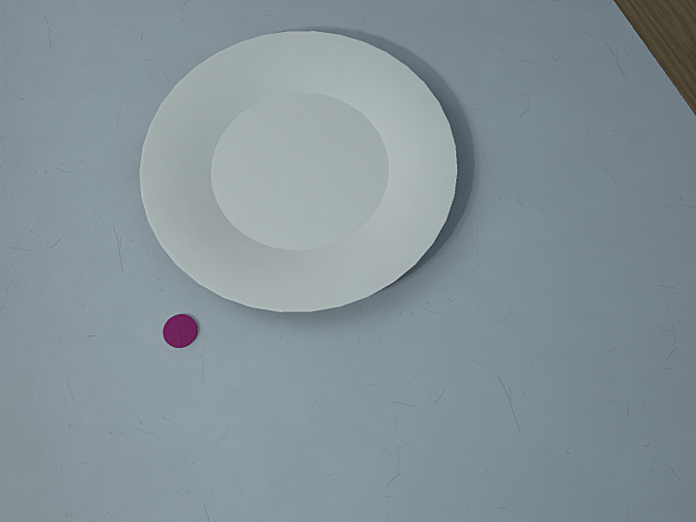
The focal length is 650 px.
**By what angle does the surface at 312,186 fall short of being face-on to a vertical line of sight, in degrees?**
0

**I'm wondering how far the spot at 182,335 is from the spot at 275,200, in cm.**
12.1

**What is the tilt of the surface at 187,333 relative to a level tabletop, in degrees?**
0

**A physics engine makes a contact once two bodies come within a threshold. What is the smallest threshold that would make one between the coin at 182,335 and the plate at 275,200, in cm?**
2.6

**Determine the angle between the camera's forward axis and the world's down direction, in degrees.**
20

